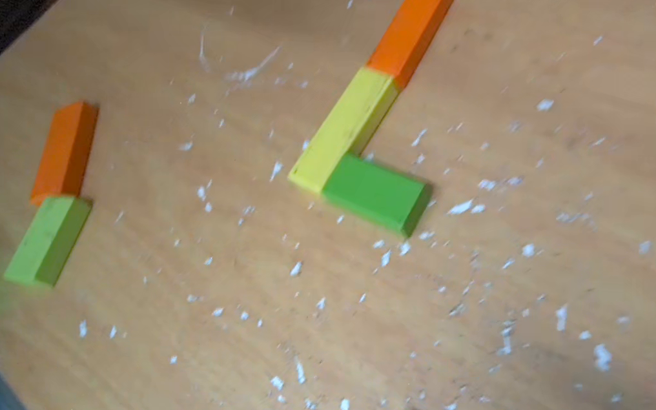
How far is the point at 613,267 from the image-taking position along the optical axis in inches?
7.50

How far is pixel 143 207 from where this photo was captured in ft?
1.160

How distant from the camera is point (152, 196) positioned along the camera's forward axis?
1.168 ft

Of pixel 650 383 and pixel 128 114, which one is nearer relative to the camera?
pixel 650 383

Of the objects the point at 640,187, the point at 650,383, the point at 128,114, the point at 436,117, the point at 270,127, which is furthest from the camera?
the point at 128,114

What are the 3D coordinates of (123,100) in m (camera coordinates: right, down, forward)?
(-0.168, -0.082, 0.426)

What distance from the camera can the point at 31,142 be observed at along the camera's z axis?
0.451 m

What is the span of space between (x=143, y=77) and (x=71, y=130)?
7.0 centimetres

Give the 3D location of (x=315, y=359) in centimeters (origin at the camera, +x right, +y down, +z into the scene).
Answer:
(-0.5, 7.9, 24.1)

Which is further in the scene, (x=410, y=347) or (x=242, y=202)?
(x=242, y=202)

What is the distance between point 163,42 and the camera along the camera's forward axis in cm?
44.3

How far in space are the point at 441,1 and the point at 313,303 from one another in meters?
0.217

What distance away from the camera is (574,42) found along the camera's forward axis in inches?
10.18

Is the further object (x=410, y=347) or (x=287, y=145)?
(x=287, y=145)

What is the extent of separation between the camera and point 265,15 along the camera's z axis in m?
0.403

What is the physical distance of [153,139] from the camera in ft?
1.267

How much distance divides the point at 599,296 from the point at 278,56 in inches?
11.47

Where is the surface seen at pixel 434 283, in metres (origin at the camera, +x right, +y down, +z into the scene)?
(0.059, 0.040, 0.229)

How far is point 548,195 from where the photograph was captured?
0.222m

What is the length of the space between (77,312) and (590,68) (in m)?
0.368

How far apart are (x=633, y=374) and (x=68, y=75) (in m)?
0.519

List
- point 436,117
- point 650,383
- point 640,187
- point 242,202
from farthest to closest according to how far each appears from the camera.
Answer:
point 242,202 → point 436,117 → point 640,187 → point 650,383

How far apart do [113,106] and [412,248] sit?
309mm
